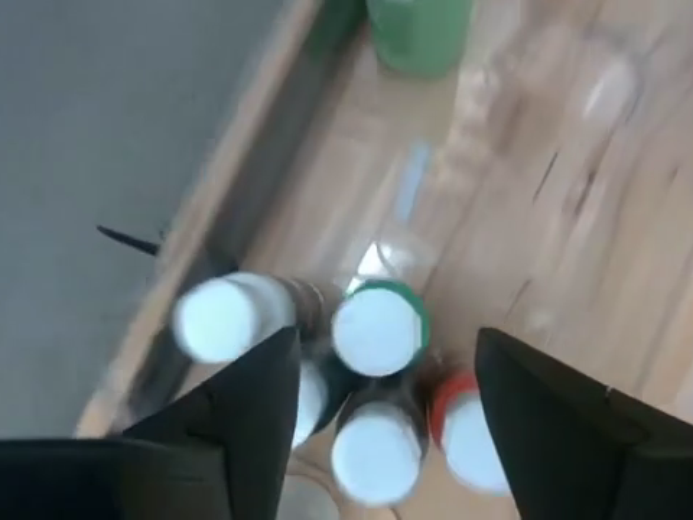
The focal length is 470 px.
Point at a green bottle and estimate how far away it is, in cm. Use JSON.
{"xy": [419, 26], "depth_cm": 19.5}
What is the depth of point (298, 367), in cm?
9.4
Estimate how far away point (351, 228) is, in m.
0.25
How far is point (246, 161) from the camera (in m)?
0.24
